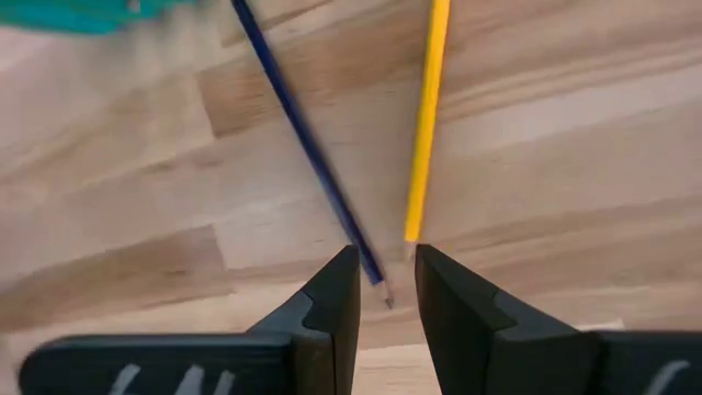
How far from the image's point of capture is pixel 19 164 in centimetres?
24.6

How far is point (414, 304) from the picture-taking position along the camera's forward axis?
7.22 inches

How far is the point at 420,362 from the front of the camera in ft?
0.61

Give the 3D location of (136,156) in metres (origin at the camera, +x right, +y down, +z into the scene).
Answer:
(-0.136, -0.026, 0.217)

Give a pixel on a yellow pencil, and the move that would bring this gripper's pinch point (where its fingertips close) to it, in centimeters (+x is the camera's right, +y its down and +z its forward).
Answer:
(427, 122), offset (2.2, -5.3, 5.5)

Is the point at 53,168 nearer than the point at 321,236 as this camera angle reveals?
No

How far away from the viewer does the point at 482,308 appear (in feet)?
0.22

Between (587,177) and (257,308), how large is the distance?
0.18 metres

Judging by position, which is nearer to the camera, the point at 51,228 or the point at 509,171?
the point at 509,171

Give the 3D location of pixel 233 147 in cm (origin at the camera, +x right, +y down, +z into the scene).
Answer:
(-6.9, -2.8, 19.8)

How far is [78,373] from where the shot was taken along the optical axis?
1.36 inches

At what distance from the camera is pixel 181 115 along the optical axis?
203 millimetres

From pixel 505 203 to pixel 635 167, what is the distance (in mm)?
53

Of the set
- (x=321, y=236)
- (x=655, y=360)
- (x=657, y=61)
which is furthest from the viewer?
(x=321, y=236)

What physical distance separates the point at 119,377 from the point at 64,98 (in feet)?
0.87

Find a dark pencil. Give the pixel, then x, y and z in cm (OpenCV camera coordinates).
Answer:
(313, 155), at (-2.3, -2.2, 18.3)

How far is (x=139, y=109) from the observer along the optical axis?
21.1 centimetres

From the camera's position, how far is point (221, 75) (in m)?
0.19

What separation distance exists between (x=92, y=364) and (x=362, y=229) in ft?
0.50
